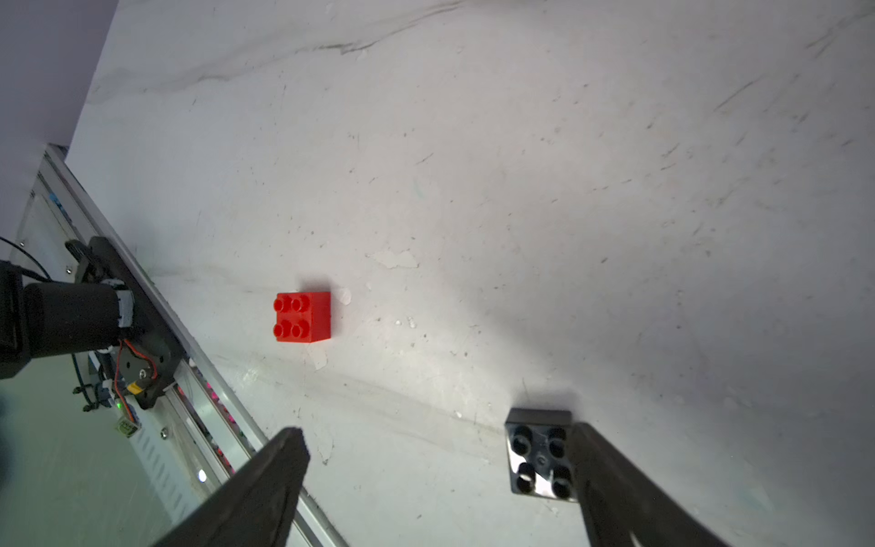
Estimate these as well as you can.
(1) Along the gripper's pointing direction, would the red brick at (302, 316) lie beyond a 0.2 m advance?
(A) No (B) Yes
Solution: A
(2) The gripper must shift which way to line up with the black brick at (540, 455), left or right?
(A) right (B) left
Solution: A
(3) Would the gripper still be short of the black brick at (540, 455) after advancing 0.06 m in the direction it points?
(A) Yes (B) No
Solution: B
(4) Side offset from my fingertips to the red brick at (302, 316)?
(A) left: 0.088 m (B) right: 0.088 m
Solution: A
